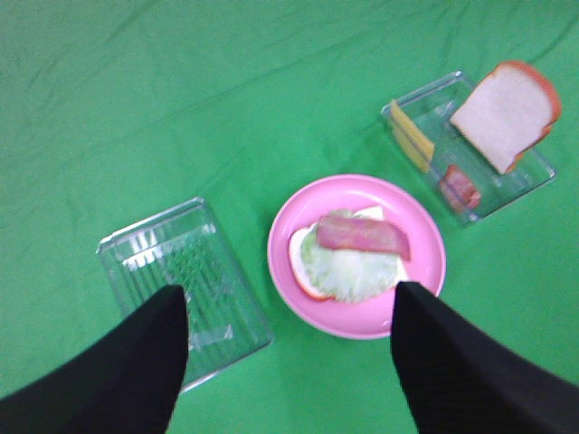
Self-check: in my camera frame, up or down to aim at the plate at (366, 320)?
Answer: Camera frame says down.
What is the forward (approach-axis) distance from the jaw tips to the plate at (366, 320)?
Answer: 29.5 cm in the pointing direction.
What direction, left or right, puts the gripper in line with the plate at (366, 320)?
Answer: Right for the plate at (366, 320).
